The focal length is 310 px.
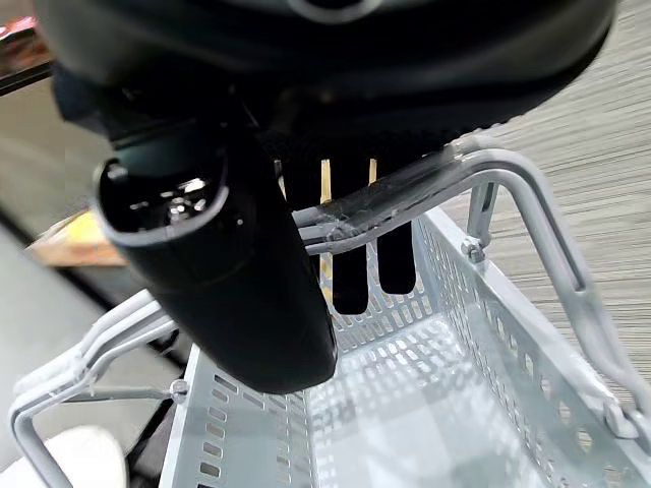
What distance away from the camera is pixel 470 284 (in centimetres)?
23.4

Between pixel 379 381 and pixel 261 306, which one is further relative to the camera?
pixel 379 381

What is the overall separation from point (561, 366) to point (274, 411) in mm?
283

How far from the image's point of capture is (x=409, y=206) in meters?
0.10

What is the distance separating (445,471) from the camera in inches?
11.95

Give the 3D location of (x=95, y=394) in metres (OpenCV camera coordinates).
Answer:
(-0.133, 0.082, 0.177)

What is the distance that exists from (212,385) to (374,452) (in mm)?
201

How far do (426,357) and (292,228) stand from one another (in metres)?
0.37

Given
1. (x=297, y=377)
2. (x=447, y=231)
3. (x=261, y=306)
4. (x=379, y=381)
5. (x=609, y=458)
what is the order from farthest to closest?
(x=379, y=381), (x=447, y=231), (x=609, y=458), (x=297, y=377), (x=261, y=306)

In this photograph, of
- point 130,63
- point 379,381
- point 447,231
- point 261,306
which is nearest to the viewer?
point 130,63

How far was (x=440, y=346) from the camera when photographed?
0.38 m

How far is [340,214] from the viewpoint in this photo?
10.3 cm

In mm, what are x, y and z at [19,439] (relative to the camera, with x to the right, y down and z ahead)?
(-159, 97, 156)

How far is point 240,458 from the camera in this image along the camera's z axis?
0.27 meters

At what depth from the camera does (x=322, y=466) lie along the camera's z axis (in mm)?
347

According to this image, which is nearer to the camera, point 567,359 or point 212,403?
point 567,359

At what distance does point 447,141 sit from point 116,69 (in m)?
0.07

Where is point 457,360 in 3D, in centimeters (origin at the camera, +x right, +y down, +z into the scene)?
(15.5, 12.5, 35.8)

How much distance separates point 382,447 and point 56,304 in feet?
3.60

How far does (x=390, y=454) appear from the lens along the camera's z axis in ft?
1.10

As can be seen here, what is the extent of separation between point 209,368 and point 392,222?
0.24 metres

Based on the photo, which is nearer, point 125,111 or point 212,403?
point 125,111

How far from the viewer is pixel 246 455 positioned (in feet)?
0.90
